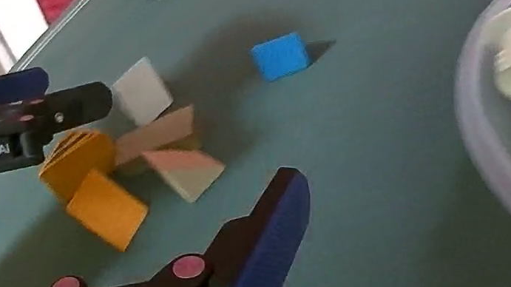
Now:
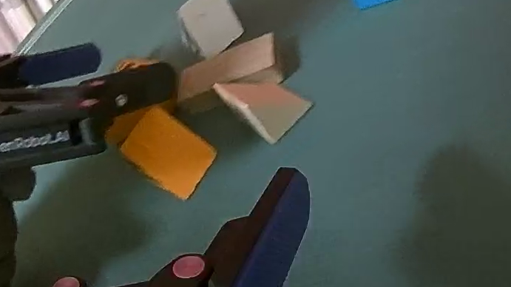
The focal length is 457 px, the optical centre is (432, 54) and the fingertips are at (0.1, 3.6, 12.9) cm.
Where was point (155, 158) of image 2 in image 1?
[96, 215]
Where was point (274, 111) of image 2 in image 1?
[194, 174]
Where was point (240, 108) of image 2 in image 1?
[164, 172]
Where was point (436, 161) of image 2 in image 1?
[334, 214]
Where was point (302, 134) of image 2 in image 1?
[216, 194]
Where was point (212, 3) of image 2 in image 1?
[143, 77]
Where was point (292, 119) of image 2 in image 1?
[208, 181]
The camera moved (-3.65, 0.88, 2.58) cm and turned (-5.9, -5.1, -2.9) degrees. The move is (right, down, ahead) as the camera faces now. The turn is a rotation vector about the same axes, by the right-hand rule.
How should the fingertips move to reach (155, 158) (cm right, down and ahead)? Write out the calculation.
In image 1: (96, 215)
Lens distortion: too large to triangulate
Depth by eye ≈ 17.8 cm
Right of the camera ≈ -12.8 cm
Down from the camera ≈ 4.8 cm
From the fingertips = (right, down, depth) − fingertips = (-12.8, 4.8, 17.8) − (0.1, 3.6, 12.9) = (-12.9, 1.2, 4.9) cm
Between the fingers? no
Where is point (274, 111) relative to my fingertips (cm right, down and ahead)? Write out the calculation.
In image 1: (194, 174)
Lens distortion: too large to triangulate
Depth by eye ≈ 19.3 cm
Right of the camera ≈ -7.0 cm
Down from the camera ≈ 2.5 cm
From the fingertips = (right, down, depth) − fingertips = (-7.0, 2.5, 19.3) − (0.1, 3.6, 12.9) = (-7.1, -1.1, 6.4) cm
Between the fingers? no
